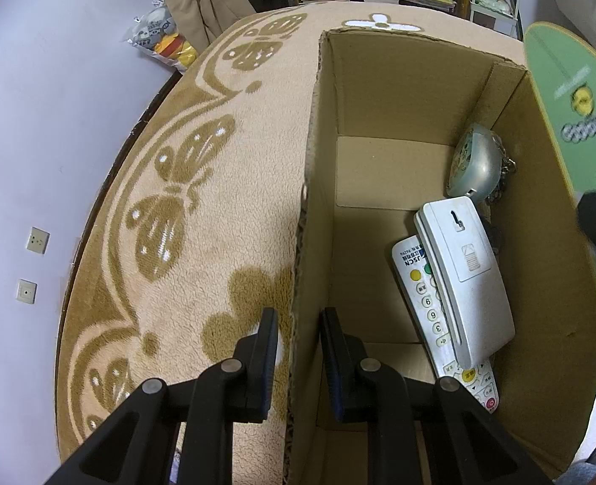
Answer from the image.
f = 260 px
(1) How do the spot at pixel (x=341, y=308) and the spot at pixel (x=356, y=177) compare, which is closer to the camera? Answer in JSON.
Solution: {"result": "spot at pixel (x=341, y=308)"}
(2) Figure out whether the spot at pixel (x=194, y=165) or the spot at pixel (x=336, y=39) is nearer the camera. Answer in JSON.
Solution: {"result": "spot at pixel (x=336, y=39)"}
(3) which is deeper the spot at pixel (x=262, y=398) or the spot at pixel (x=338, y=86)
Answer in JSON.
Solution: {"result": "spot at pixel (x=338, y=86)"}
(4) What depth does the camera see the spot at pixel (x=359, y=431) at in centimetres? Answer in JSON.
Solution: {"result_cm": 15}
